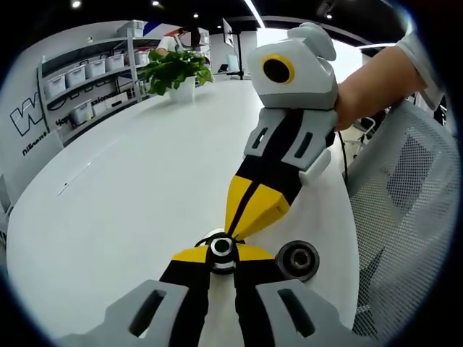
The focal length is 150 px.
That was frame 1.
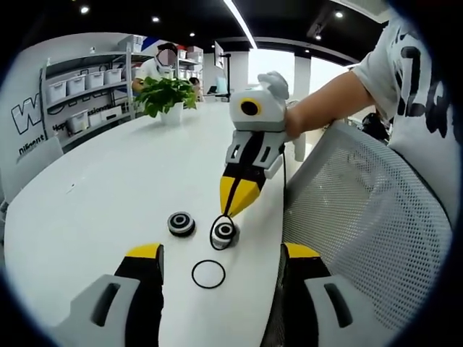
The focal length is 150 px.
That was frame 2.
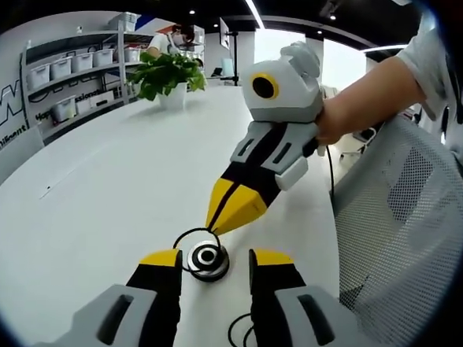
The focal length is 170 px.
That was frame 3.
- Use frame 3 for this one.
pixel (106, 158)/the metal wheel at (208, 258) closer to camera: metal wheel at (208, 258)
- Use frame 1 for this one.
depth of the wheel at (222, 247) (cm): 13
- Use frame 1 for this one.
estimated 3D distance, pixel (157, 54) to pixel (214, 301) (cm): 86
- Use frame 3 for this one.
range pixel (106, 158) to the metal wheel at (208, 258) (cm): 39
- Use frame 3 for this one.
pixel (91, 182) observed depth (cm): 26
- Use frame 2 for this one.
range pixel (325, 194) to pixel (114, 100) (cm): 309
